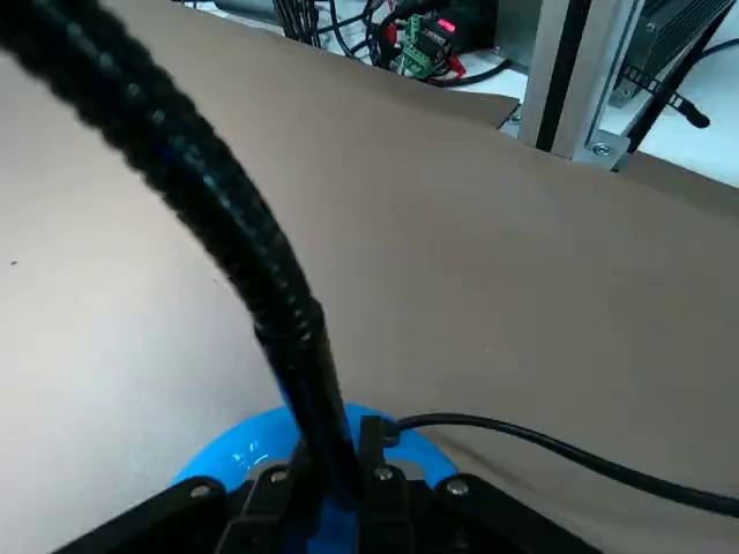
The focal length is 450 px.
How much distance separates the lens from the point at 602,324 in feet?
0.703

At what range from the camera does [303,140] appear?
0.325 metres

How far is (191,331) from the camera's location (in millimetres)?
237

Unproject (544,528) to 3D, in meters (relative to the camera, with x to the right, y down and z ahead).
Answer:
(0.034, 0.049, 0.087)

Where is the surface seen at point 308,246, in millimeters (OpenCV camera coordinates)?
(-37, -19, 263)

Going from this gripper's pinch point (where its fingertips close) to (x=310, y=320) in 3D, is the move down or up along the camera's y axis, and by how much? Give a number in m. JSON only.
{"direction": "up", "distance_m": 0.048}

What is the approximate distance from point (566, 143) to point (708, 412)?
16.4 cm

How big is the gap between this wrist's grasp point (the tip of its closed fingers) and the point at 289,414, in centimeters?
3.9

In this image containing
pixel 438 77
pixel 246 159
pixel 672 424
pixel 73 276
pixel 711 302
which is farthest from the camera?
pixel 438 77

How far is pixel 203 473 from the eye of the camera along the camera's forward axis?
0.170 m

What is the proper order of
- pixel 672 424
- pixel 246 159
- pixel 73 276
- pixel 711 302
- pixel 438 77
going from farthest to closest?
1. pixel 438 77
2. pixel 246 159
3. pixel 73 276
4. pixel 711 302
5. pixel 672 424

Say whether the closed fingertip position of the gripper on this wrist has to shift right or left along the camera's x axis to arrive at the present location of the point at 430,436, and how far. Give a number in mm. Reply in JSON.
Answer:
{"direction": "right", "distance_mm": 34}

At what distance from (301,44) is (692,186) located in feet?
1.105

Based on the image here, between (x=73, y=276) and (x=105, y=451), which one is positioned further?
(x=73, y=276)

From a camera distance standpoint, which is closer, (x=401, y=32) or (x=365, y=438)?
(x=365, y=438)

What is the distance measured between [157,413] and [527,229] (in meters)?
0.215

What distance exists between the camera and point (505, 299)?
0.749 ft

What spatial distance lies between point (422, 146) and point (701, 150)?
180 millimetres

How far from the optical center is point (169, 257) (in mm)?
269

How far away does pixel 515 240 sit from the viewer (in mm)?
249

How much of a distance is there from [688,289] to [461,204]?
0.410ft

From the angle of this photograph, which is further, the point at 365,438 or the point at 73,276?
the point at 73,276

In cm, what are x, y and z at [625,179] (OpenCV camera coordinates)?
(15.3, -6.0, 26.7)

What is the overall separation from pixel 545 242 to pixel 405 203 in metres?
0.085

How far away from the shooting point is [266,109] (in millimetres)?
354

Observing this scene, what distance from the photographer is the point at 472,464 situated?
7.24 inches

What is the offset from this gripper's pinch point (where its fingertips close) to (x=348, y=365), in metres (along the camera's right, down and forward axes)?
(-0.003, -0.013, 0.061)
